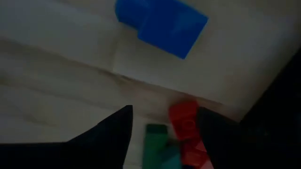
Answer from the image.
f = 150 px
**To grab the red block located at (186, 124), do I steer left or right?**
right

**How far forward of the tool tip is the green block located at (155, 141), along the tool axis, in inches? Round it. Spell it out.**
two inches

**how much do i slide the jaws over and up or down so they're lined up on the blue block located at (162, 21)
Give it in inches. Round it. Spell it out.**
left by zero inches, up by two inches

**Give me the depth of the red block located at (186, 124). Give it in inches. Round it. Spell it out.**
six inches

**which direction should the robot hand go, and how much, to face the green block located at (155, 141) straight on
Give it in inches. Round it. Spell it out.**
left by zero inches, down by three inches

